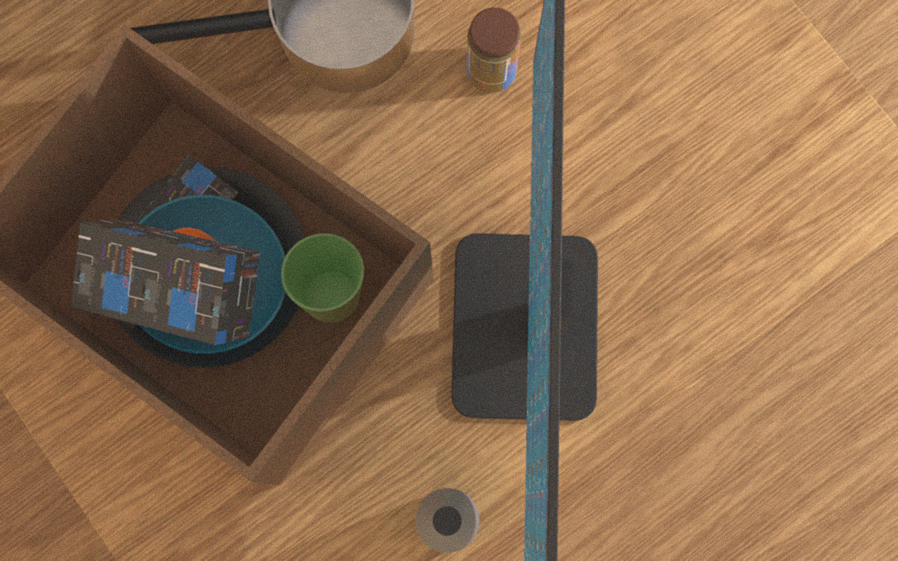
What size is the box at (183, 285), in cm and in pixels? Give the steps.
Physical span ≈ 18.9 cm
Opposite edges: (76, 261), (252, 301)
Span in pixels = √((252 − 76)² + (301 − 261)²) = 180 px
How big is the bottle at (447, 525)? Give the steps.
Physical span ≈ 6.6 cm
Opposite edges: (447, 488), (447, 552)
Span in pixels = 552 − 488 = 64 px
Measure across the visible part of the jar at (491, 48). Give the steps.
Physical span ≈ 5.9 cm
Opposite edges: (467, 48), (519, 50)
Span in pixels = √((519 − 467)² + (50 − 48)²) = 52 px
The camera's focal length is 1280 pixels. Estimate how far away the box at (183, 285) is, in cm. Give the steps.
Depth = focal length × physical span / span in pixels = 1280 × 18.9 / 180 = 134.4 cm
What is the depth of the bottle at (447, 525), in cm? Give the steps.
Depth = focal length × physical span / span in pixels = 1280 × 6.6 / 64 = 132.0 cm
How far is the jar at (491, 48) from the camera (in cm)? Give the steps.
Depth = focal length × physical span / span in pixels = 1280 × 5.9 / 52 = 145.2 cm
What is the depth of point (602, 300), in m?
1.52
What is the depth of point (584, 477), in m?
2.15
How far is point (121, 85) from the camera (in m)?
1.41
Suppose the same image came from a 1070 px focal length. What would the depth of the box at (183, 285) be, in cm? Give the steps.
Depth = focal length × physical span / span in pixels = 1070 × 18.9 / 180 = 112.3 cm
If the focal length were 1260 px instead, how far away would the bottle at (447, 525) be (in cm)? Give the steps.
Depth = focal length × physical span / span in pixels = 1260 × 6.6 / 64 = 129.9 cm
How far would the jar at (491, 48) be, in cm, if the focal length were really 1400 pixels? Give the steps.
Depth = focal length × physical span / span in pixels = 1400 × 5.9 / 52 = 158.8 cm
